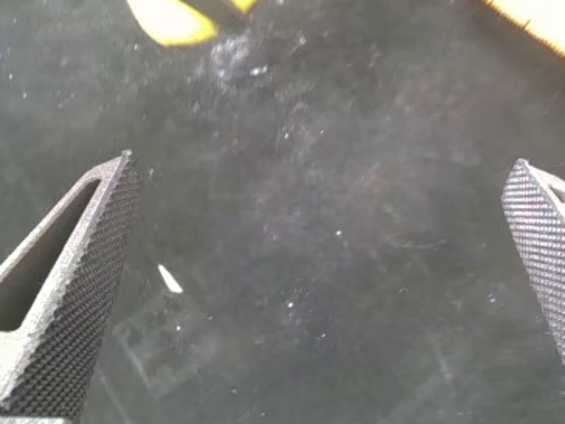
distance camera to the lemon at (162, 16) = 24.9 cm
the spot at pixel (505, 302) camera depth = 26.5 cm
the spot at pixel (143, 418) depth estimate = 27.9 cm
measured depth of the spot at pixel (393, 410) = 25.8 cm
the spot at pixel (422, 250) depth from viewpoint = 28.2 cm
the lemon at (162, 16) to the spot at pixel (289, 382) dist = 20.1 cm
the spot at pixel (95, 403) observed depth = 28.6 cm
